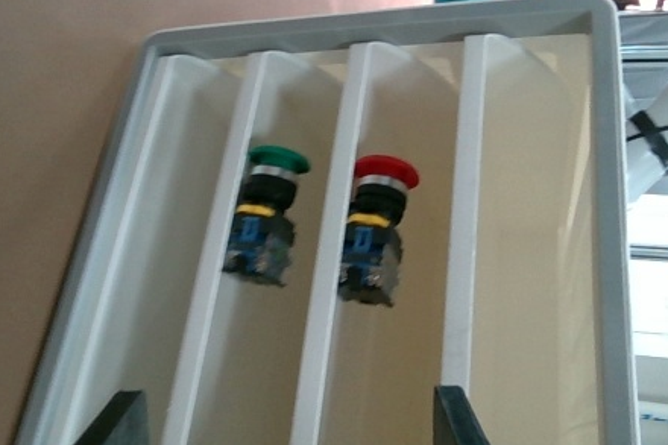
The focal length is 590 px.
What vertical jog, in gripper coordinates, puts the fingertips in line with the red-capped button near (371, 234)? up 0.026 metres
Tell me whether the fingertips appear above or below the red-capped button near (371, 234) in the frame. below
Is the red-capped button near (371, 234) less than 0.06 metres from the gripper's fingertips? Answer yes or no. no
